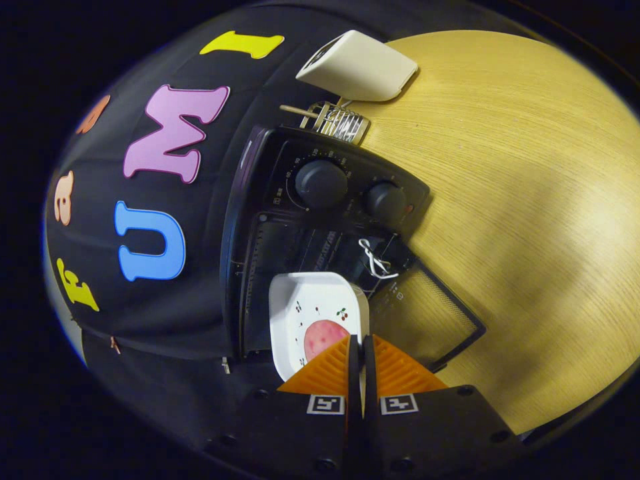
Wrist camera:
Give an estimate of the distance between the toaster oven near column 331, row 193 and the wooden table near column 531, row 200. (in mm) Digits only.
176
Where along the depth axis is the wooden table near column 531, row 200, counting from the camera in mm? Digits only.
121
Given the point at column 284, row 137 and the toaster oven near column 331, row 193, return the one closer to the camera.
point at column 284, row 137
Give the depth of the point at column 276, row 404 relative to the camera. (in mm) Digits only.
58
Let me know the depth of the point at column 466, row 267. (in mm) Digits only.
181
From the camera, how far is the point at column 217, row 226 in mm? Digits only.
703
